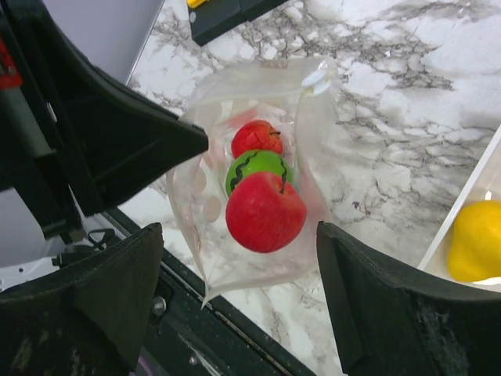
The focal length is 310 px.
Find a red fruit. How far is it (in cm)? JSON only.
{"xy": [264, 209], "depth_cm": 26.9}
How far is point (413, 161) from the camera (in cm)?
35.7
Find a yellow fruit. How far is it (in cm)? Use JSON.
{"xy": [473, 260], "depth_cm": 28.1}
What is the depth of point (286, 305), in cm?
40.7
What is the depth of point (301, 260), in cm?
40.1
